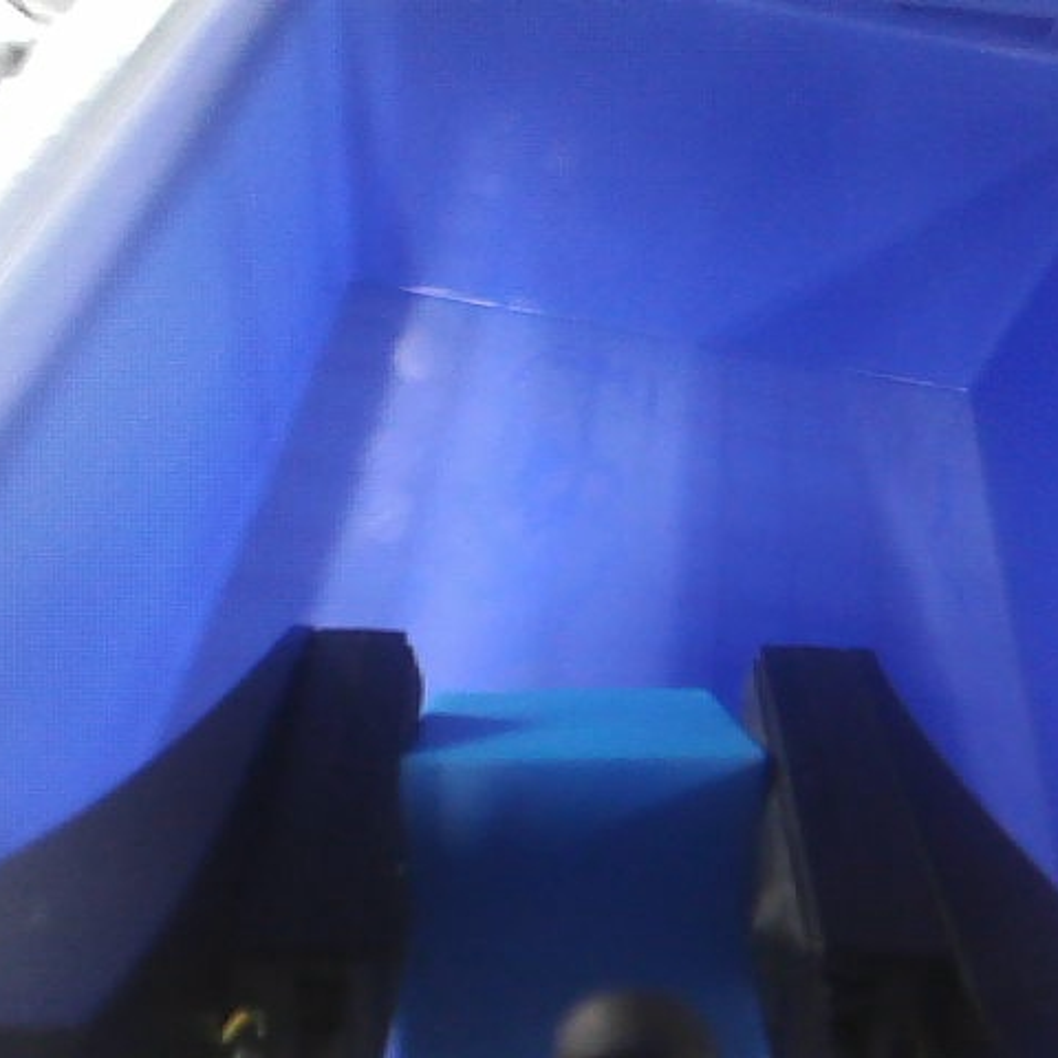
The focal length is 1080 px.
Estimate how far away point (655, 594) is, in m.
0.433
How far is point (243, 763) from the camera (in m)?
0.086
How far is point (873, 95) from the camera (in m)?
0.437
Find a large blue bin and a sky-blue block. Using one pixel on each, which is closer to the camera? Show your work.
Large blue bin: at (587, 342), depth ≈ 52.4 cm
Sky-blue block: at (583, 821), depth ≈ 9.8 cm
Comparison: 9.8 < 52.4
Answer: sky-blue block
